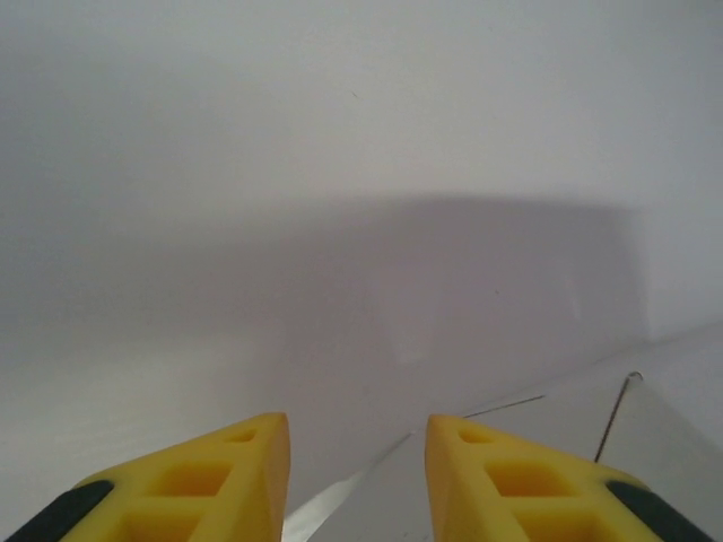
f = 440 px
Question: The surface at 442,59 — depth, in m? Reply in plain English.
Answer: From the lens, the surface at 442,59 is about 0.250 metres away.

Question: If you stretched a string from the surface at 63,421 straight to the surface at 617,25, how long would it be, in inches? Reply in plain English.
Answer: The surface at 63,421 and the surface at 617,25 are 20.0 inches apart.

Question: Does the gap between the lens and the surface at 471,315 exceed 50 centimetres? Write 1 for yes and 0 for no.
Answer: 0

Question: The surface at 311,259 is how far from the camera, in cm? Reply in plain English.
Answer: The camera sees the surface at 311,259 at a depth of 18.4 centimetres.

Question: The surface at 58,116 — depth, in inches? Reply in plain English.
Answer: The z-distance from the camera to the surface at 58,116 is 5.4 inches.

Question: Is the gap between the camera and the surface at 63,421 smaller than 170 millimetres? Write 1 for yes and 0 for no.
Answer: 1

